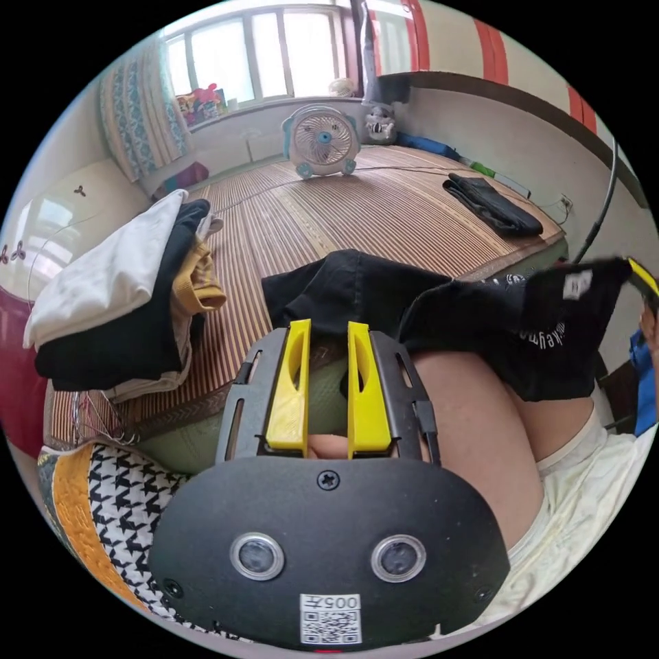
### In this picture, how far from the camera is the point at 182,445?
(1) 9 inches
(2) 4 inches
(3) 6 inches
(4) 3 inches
1

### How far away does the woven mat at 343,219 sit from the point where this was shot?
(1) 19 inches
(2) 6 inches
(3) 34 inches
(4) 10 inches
1

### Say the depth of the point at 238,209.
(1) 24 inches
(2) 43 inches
1

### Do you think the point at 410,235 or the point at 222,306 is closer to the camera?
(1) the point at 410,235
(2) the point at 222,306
2

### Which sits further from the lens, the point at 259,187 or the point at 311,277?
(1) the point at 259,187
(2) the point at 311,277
1

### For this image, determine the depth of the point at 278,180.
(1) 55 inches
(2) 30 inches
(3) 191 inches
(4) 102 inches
2

